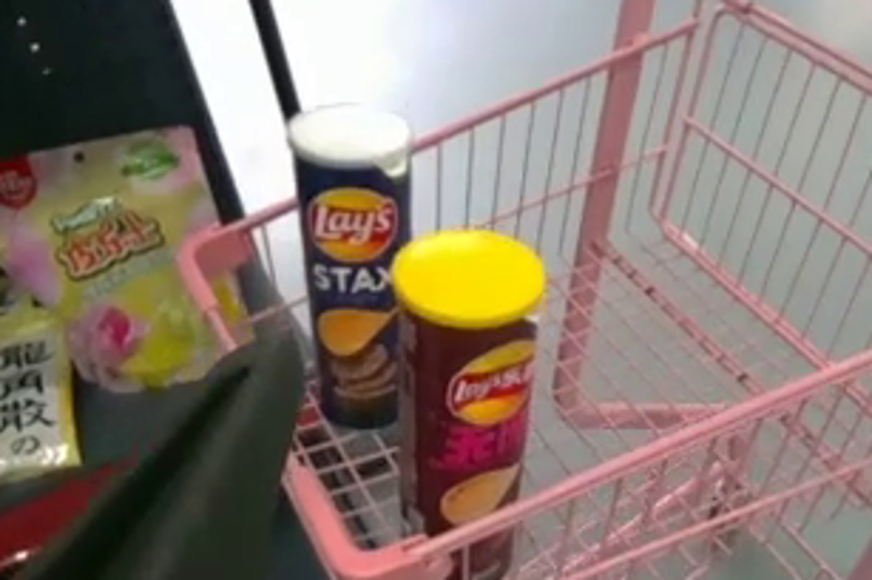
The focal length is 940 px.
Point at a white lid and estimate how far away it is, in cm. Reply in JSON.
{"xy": [345, 135], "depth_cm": 51.5}
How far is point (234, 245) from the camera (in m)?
0.607
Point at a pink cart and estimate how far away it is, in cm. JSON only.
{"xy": [819, 254], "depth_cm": 175.9}
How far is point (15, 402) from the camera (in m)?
0.763
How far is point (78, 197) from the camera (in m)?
0.714
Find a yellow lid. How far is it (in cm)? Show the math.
Pixel: (464, 271)
Opposite edges: (393, 280), (543, 280)
Size in pixels = 543 − 393 = 150 px
Physical size ≈ 6.6 cm
Depth = focal length × physical size ÷ size in pixels = 940 × 6.6 ÷ 150 = 41.4 cm
